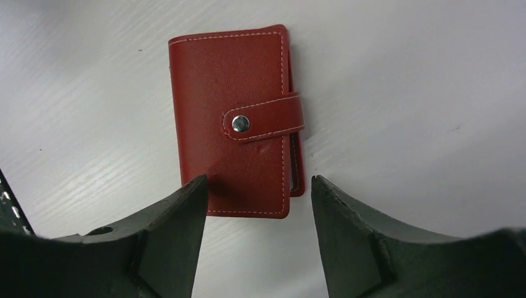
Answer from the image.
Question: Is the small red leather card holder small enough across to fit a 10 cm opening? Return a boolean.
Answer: true

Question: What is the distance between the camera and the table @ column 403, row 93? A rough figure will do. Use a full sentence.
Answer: Measured from the camera, the table is 15 cm away.

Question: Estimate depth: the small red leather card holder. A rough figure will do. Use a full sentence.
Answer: The small red leather card holder has a depth from the camera of 15 cm.

